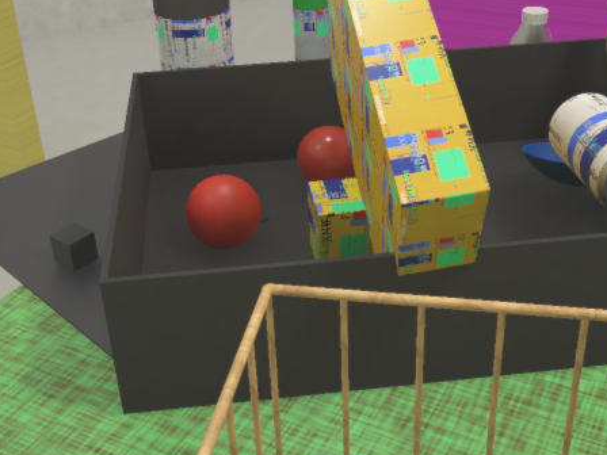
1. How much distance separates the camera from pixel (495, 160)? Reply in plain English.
That's 0.999 meters.
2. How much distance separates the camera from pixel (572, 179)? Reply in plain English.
That's 0.836 meters.
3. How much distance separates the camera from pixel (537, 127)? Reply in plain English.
That's 1.035 meters.
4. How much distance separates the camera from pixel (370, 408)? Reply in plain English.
That's 0.673 meters.
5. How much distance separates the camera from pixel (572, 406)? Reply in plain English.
That's 0.532 meters.
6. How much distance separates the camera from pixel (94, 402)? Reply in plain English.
That's 0.689 meters.
